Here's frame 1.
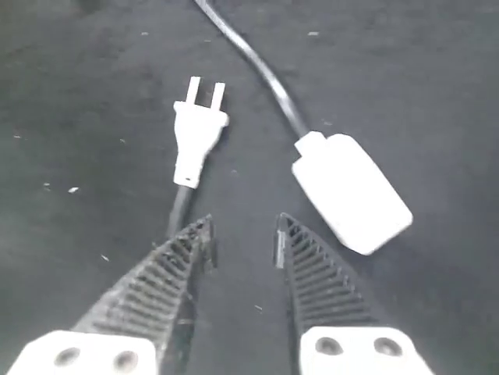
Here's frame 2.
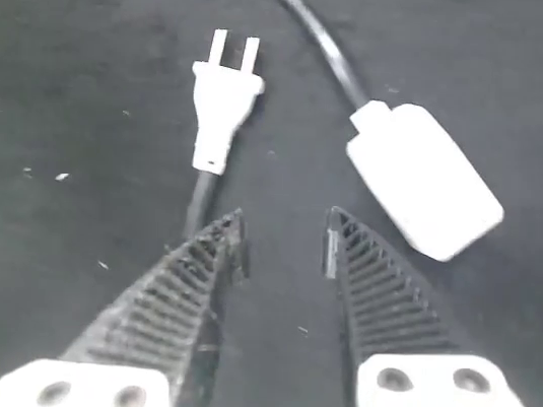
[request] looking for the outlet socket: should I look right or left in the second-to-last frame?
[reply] Right.
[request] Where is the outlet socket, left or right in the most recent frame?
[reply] Right.
